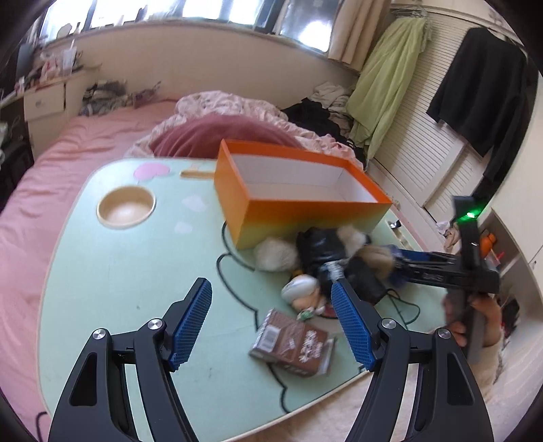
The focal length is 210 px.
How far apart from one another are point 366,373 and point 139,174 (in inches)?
14.37

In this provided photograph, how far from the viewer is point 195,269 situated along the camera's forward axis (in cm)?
18.9

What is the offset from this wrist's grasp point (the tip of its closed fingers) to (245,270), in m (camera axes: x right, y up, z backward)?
(-0.020, 0.001, -0.077)

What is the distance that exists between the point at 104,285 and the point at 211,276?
105mm

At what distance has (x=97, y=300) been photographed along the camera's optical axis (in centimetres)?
13.7

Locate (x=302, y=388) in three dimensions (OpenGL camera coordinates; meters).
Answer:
(0.031, -0.128, -0.143)

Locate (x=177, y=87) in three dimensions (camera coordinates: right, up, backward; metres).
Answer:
(-0.553, 0.935, -0.997)

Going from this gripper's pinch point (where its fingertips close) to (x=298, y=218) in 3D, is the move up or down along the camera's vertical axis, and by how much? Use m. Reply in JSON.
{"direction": "up", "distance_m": 0.054}

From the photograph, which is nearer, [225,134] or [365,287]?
[365,287]

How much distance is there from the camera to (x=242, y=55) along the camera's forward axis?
0.984 metres

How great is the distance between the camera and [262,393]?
0.439 ft

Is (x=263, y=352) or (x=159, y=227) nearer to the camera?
(x=263, y=352)

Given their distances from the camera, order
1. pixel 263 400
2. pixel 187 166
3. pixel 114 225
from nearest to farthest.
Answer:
pixel 263 400 → pixel 114 225 → pixel 187 166

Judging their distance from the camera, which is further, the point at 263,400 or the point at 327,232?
the point at 327,232

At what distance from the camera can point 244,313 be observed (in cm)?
17.8

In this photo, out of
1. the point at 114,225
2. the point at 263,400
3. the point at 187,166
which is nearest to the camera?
the point at 263,400

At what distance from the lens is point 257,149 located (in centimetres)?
28.4

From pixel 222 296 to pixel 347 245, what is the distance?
0.466 ft

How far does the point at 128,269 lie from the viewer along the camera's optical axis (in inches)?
6.50

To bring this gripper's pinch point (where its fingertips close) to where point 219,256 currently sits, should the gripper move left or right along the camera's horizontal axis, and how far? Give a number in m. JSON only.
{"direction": "left", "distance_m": 0.046}

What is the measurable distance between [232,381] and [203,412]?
3.6 cm

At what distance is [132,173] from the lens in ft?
0.795

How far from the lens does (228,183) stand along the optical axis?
0.225 meters

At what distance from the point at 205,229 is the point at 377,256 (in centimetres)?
20.4

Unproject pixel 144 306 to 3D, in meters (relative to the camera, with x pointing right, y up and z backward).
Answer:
(-0.102, -0.059, -0.150)

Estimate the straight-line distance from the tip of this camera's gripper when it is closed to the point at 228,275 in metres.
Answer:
0.076

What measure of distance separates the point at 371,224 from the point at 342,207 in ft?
0.327
